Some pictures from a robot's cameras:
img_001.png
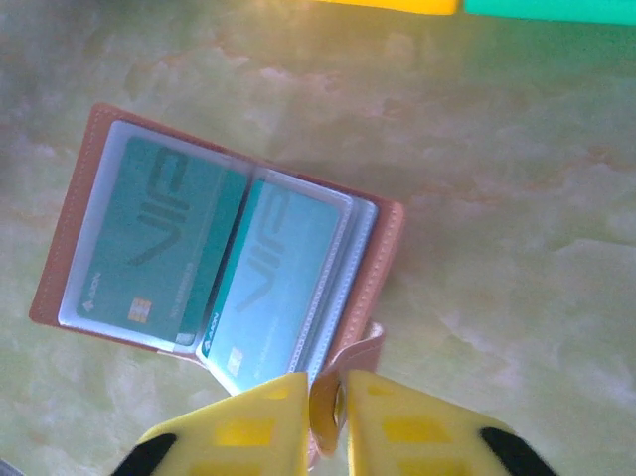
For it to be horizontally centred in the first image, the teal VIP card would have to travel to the right.
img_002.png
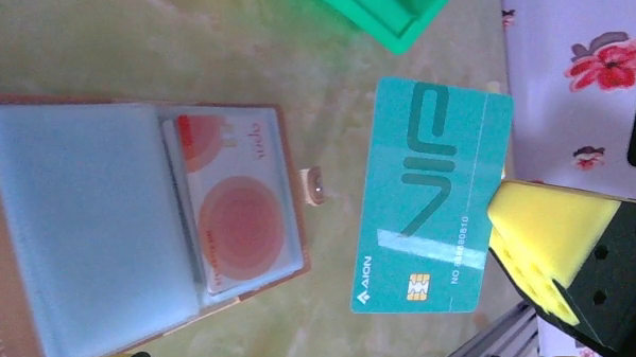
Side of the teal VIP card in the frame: right.
